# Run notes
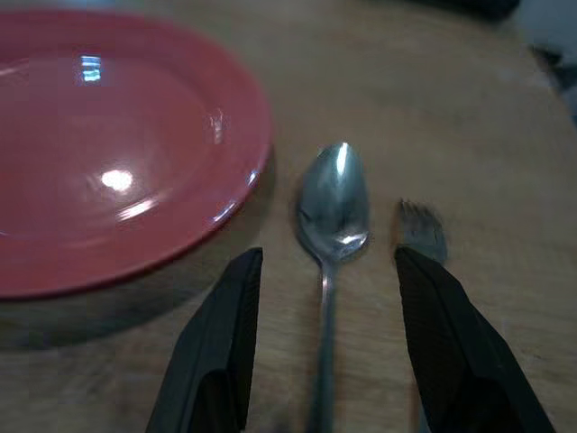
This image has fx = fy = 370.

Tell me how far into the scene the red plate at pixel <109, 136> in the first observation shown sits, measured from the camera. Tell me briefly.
Its depth is about 190 mm.

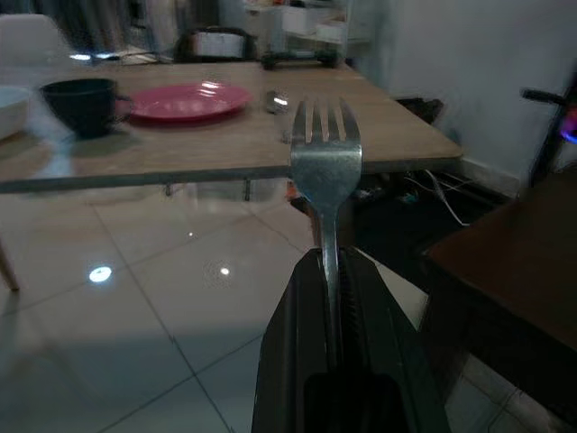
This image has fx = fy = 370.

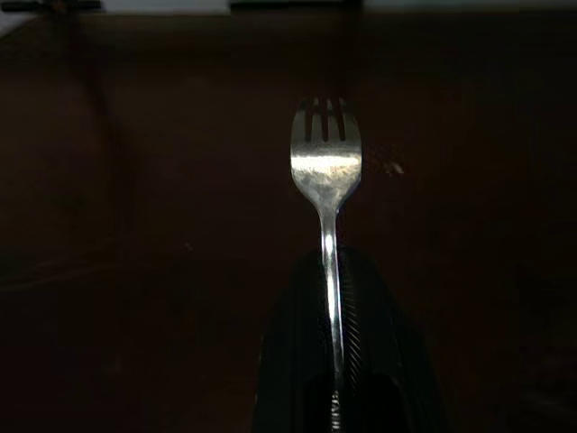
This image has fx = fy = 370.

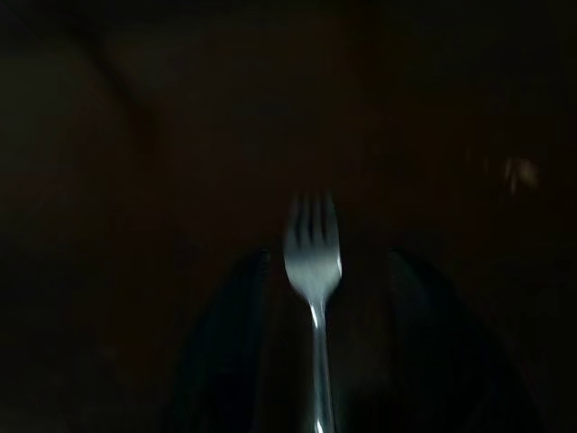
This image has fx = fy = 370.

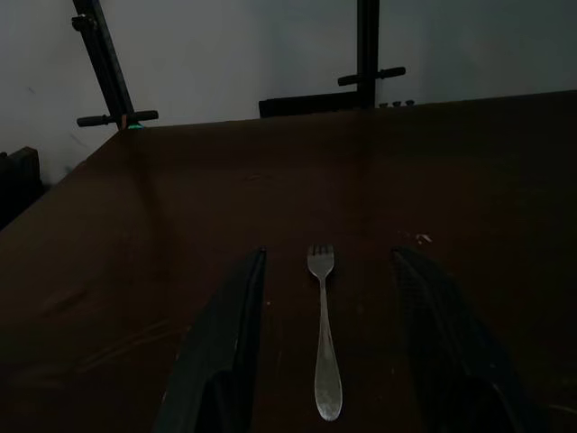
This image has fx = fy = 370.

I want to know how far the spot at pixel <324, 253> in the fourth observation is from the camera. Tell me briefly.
120 mm or so.

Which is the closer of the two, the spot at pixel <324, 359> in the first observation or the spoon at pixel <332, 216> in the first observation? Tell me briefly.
the spot at pixel <324, 359> in the first observation

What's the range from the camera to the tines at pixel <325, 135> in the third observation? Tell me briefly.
It's about 122 mm away.

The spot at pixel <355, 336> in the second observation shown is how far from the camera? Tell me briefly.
71 mm or so.

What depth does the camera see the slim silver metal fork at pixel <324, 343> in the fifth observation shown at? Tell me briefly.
It's roughly 251 mm from the lens.

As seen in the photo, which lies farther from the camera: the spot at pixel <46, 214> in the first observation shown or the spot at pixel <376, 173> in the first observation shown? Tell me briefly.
It would be the spot at pixel <376, 173> in the first observation shown.

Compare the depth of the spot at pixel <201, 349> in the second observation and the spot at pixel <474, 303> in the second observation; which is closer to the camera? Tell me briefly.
I'd say the spot at pixel <474, 303> in the second observation.

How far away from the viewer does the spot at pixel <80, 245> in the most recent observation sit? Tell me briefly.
Roughly 388 mm from the viewpoint.

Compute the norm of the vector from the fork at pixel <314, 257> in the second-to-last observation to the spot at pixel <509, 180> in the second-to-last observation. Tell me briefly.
About 91 mm apart.

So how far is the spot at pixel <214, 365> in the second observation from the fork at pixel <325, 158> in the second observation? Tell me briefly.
About 986 mm, straight-line.

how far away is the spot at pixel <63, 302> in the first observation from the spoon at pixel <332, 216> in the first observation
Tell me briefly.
Approximately 114 mm.

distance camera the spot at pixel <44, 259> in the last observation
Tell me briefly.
It's roughly 373 mm from the lens.

